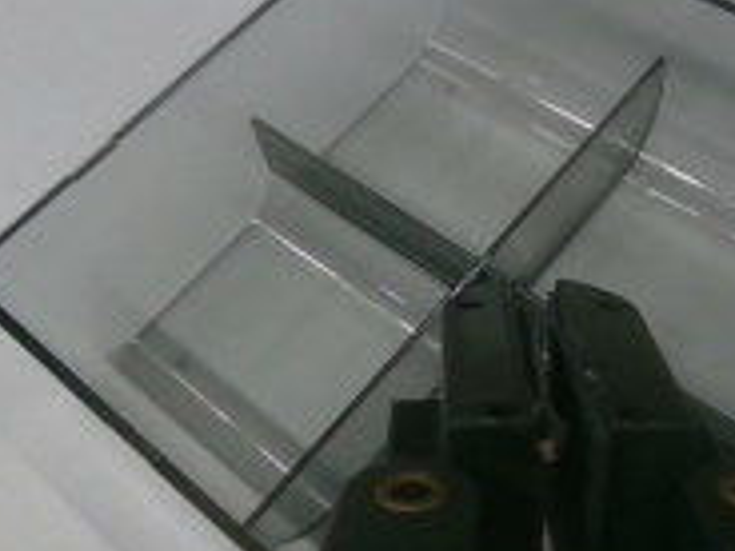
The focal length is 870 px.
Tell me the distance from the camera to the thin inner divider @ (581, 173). 6.6 inches
